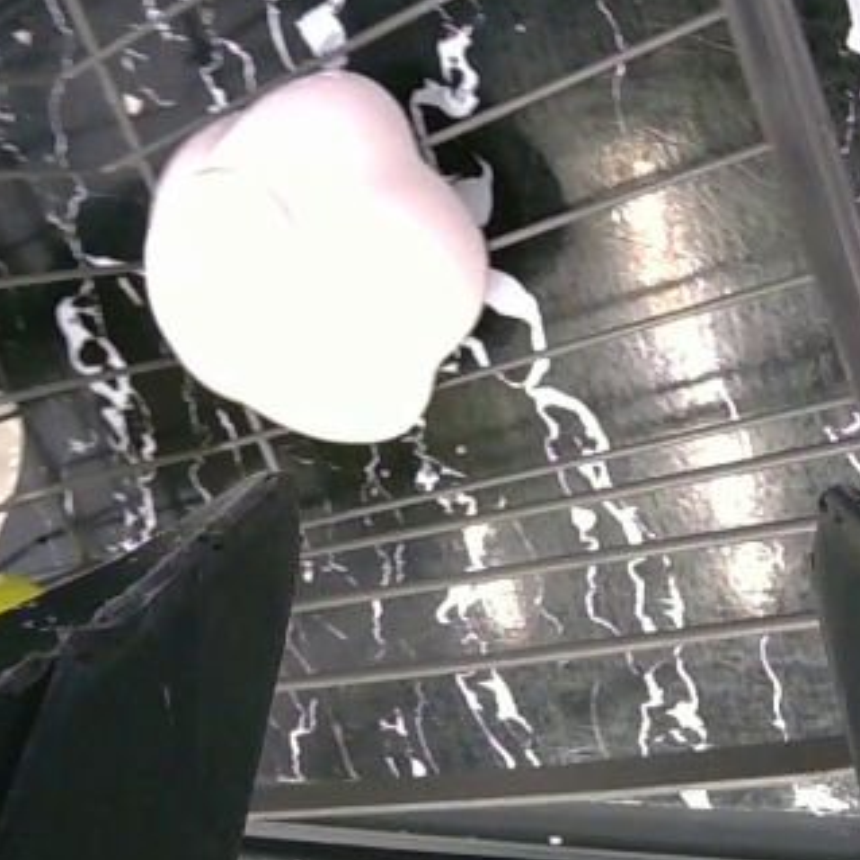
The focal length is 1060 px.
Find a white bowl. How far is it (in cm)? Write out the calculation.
Location: (316, 265)
Opposite edges: (215, 122), (416, 423)
Apparent size = √((416 − 215)² + (423 − 122)²) = 362 px
Real size ≈ 8.5 cm
Distance = focal length × real size / apparent size = 1060 × 8.5 / 362 = 24.9 cm
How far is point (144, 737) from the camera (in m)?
0.096
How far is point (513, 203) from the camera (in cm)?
28.8
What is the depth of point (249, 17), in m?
0.304
